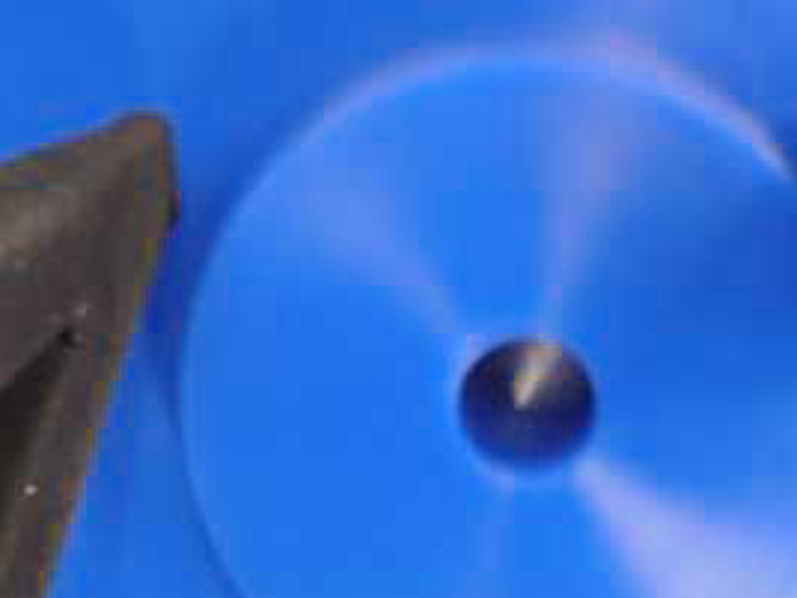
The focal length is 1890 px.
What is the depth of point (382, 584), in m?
0.16
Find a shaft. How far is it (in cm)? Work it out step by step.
Pixel: (530, 397)
Edges: (467, 434), (587, 374)
Apparent size = √((587 − 467)² + (434 − 374)²) = 134 px
Real size ≈ 1.2 cm
Depth = focal length × real size ÷ apparent size = 1890 × 1.2 ÷ 134 = 16.9 cm
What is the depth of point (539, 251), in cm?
16.3
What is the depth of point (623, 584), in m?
0.16
